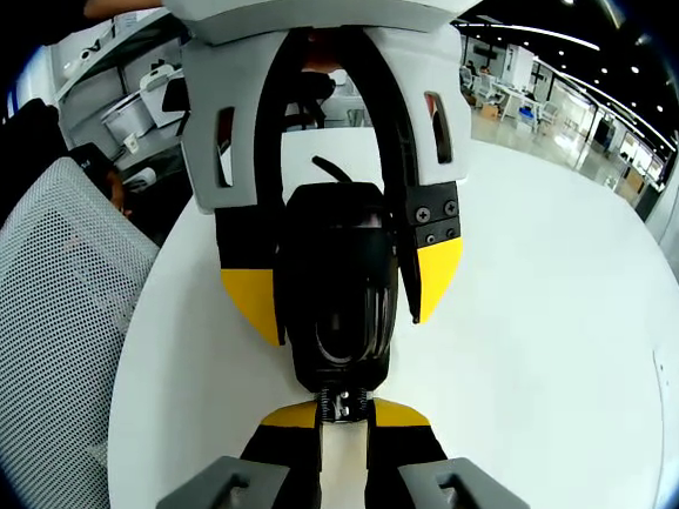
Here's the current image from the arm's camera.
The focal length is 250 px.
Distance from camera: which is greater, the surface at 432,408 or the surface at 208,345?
the surface at 208,345
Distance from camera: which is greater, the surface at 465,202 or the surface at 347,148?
the surface at 347,148
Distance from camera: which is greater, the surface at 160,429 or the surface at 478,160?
the surface at 478,160
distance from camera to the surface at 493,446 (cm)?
9.0 cm
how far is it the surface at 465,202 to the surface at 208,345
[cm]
27.6 cm
